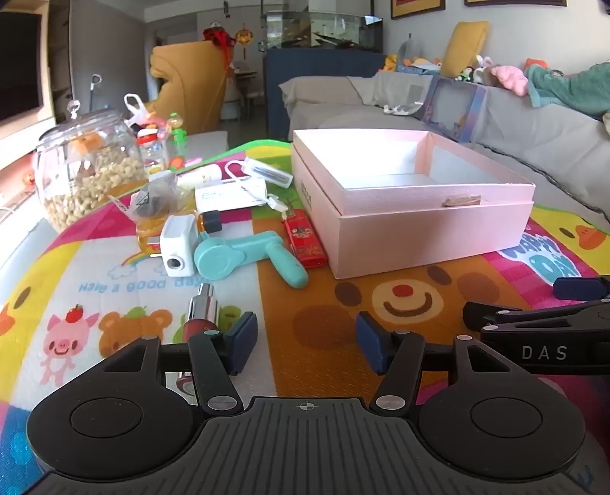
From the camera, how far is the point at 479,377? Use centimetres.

about 6.1 cm

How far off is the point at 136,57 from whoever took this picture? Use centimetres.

about 301.7 cm

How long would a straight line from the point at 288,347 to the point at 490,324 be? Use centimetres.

about 12.0 cm

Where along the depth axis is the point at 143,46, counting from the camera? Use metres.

about 3.174 m

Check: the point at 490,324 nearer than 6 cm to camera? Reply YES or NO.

NO

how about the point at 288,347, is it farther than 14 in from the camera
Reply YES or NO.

NO

